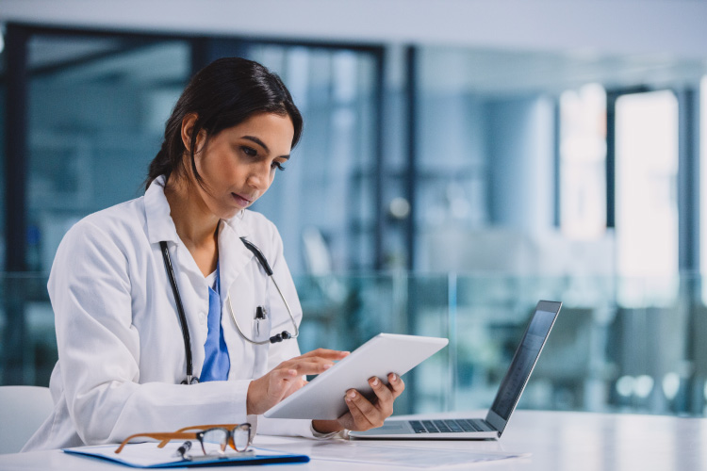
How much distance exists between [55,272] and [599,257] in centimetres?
346

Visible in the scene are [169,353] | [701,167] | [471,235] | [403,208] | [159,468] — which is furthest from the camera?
[701,167]

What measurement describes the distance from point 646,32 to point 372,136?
1915 mm

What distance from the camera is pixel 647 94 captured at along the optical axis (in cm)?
739

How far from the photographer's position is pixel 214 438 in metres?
1.06

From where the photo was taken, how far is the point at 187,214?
168 centimetres

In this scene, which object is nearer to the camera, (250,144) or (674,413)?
(250,144)

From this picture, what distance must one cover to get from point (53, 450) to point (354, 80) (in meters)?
4.32

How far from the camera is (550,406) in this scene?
393cm

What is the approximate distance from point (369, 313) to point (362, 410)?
2206mm

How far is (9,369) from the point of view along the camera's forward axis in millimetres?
3068

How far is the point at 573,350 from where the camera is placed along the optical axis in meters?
3.91

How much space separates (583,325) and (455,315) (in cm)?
77

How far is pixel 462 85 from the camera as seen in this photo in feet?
29.0

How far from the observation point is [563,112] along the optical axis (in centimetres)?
909

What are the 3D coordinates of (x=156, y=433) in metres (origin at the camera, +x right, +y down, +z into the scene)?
(-0.26, 0.26, 1.05)

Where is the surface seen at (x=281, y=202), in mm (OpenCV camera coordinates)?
(-481, -223, 5387)

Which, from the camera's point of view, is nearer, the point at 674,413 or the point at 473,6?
the point at 674,413

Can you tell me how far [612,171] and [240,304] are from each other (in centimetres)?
630

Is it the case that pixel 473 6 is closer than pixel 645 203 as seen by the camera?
Yes

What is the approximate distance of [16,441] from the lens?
157 centimetres

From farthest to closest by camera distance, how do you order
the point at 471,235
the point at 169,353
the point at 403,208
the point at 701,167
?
the point at 701,167 > the point at 403,208 > the point at 471,235 > the point at 169,353

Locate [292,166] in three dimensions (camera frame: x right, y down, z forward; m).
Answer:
(-0.42, -0.48, 5.55)
